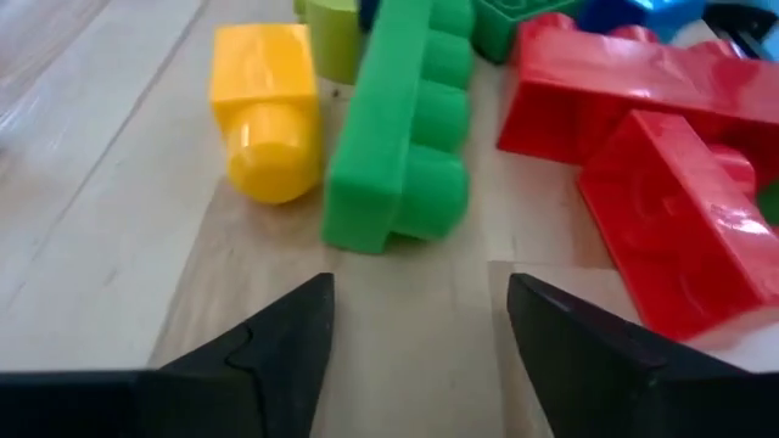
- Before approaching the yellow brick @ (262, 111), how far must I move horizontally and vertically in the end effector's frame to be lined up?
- left 4.7 cm / up 4.7 cm
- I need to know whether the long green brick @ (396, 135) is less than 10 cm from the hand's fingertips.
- yep
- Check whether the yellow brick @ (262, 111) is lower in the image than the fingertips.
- nope
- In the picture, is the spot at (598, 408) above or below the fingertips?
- below
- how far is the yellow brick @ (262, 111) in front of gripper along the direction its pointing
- 1.8 cm
